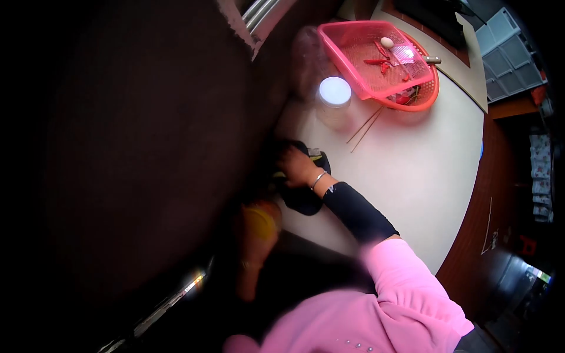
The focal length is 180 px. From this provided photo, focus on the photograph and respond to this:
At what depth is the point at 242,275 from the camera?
1.067 ft

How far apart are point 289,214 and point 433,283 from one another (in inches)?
16.51

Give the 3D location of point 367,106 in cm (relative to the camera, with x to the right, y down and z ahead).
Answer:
(23.6, -22.6, 48.5)

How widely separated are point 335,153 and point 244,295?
437mm

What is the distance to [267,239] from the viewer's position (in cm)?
37.3

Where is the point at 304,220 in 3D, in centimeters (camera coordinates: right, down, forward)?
(4.0, 11.5, 51.4)

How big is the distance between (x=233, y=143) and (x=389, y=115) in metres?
0.471

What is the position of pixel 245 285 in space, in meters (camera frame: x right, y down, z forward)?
(-0.094, 0.219, 0.320)

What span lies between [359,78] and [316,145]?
24.0 centimetres

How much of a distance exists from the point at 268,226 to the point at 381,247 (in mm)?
235

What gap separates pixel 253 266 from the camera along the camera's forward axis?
338 mm

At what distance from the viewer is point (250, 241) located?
0.354 m

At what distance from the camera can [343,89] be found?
1.137 ft

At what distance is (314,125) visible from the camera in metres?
0.510

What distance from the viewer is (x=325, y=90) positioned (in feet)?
1.156

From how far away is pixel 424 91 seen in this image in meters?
0.417

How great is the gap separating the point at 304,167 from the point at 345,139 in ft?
0.535

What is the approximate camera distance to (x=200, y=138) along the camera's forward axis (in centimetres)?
22.3
